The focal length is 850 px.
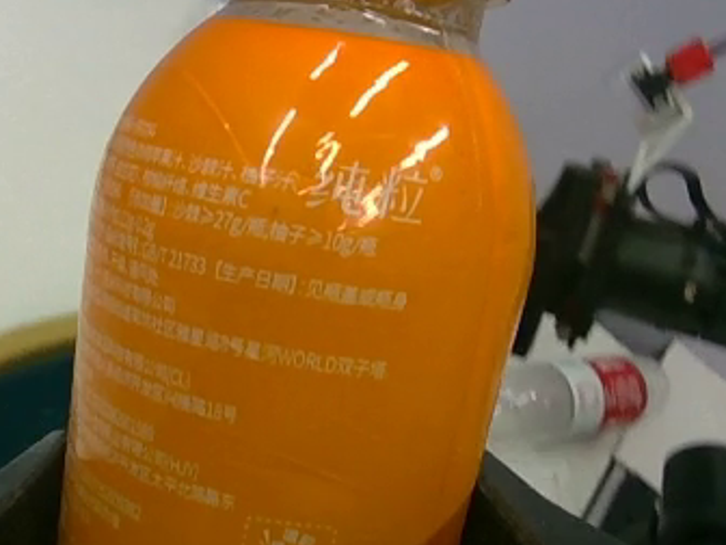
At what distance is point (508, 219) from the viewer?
0.106 m

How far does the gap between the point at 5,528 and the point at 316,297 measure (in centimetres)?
4.9

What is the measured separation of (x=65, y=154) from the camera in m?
0.660

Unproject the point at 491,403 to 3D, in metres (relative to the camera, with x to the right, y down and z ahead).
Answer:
(0.017, 0.018, 0.114)

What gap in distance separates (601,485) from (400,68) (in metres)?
0.636

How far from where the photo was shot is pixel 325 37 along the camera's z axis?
100mm

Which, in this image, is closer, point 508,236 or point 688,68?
point 508,236

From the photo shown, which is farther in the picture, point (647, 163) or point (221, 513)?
point (647, 163)

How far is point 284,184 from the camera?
9.3 cm

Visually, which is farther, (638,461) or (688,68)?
(638,461)

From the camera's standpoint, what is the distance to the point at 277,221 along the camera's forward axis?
0.305 feet

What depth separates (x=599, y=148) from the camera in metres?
0.808

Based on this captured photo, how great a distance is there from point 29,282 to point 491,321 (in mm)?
526

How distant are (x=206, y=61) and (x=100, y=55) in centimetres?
70.7

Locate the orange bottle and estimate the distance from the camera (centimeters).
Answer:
(297,318), 9.4 centimeters

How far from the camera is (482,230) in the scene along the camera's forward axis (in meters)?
0.102

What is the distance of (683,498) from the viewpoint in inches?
21.58

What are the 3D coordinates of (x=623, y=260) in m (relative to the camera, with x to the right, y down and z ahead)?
(0.134, -0.005, 0.450)
